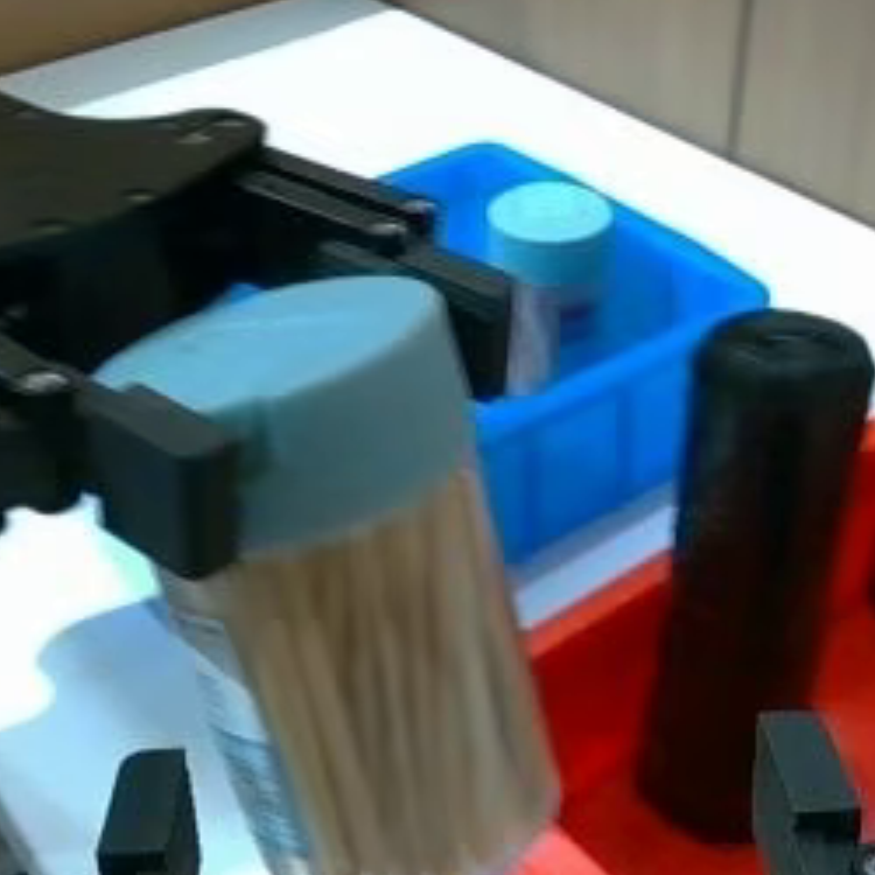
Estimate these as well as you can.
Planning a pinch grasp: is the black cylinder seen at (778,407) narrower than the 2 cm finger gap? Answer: no
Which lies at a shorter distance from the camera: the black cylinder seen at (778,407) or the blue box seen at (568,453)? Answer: black cylinder
